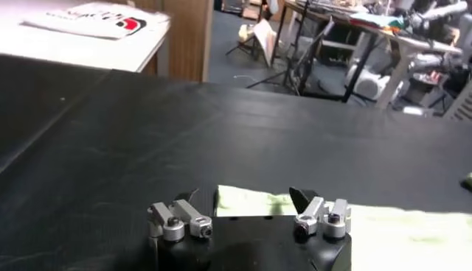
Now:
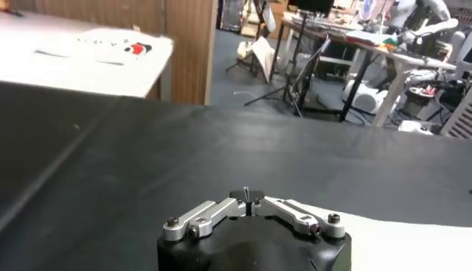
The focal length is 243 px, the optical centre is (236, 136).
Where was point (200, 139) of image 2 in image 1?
[193, 114]
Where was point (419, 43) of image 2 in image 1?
[426, 27]
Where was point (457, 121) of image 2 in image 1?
[460, 107]
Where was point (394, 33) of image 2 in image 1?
[401, 15]
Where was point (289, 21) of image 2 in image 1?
[292, 3]
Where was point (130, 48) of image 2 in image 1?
[123, 22]
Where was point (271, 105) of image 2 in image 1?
[272, 90]
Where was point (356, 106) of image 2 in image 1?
[358, 92]
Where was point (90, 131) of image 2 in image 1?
[76, 103]
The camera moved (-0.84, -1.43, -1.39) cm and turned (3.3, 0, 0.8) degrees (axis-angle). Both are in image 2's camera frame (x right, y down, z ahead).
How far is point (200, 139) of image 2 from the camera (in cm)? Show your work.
In image 1: (193, 114)
Lens distortion: small
Corrected for the turn = (193, 114) rotated by (-3.3, 0, -0.8) degrees = (193, 129)
Parallax in y = 129 - 139 = -10 px
Pixels from centre = 129 - 136 = -7 px
Depth = (focal length · move down - pixels from centre · move ahead) / parallax = (243 · (-1.43) - (-7) · (-1.39)) / (-10) = (-347.49 - 9.73) / (-10) = -357.22 / (-10) = 35.7 cm
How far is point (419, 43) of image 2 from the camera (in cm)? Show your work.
In image 1: (426, 27)
Lens distortion: small
Corrected for the turn = (426, 27) rotated by (-3.3, 0, -0.8) degrees = (420, 41)
Parallax in y = 41 - 43 = -2 px, too small to triangulate
Depth by eye ≈ 224.1 cm
